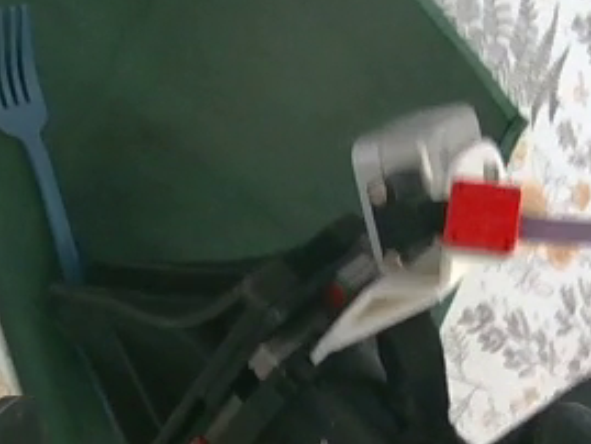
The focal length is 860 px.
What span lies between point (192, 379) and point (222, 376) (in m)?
0.024

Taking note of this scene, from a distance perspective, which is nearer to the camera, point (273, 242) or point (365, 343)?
point (365, 343)

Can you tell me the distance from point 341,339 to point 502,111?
287 mm

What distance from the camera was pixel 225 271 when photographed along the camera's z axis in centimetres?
32.2

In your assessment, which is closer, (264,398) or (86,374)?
(264,398)

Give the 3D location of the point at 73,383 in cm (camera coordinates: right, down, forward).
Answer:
(-9.3, 6.8, 35.5)

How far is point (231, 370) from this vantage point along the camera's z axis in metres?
0.268

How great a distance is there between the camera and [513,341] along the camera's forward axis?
1.771 ft

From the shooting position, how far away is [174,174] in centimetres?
38.4

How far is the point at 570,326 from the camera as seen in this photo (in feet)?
1.891

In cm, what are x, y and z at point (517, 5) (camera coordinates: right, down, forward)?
(13.1, -12.6, 52.1)

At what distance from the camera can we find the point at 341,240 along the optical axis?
0.290m

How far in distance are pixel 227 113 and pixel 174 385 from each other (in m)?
0.144

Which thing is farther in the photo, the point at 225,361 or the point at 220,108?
the point at 220,108

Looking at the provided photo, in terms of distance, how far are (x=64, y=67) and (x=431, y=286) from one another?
187 mm

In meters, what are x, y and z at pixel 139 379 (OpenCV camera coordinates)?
(-0.057, 0.058, 0.314)

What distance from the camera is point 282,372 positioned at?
25.4 cm

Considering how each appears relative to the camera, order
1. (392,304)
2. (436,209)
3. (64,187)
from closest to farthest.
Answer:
(436,209)
(392,304)
(64,187)

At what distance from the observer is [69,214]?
1.161ft

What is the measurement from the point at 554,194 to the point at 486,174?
326 millimetres

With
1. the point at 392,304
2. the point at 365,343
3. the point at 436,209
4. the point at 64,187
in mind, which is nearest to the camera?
the point at 436,209

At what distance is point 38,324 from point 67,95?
0.092 metres

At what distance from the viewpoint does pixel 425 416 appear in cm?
28.0
